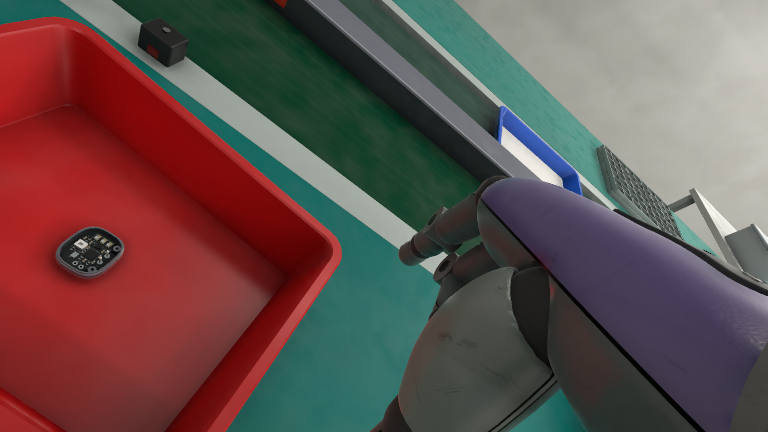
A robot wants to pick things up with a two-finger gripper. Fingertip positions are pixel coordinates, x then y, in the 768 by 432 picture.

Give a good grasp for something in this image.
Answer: [[53, 229], [126, 280]]

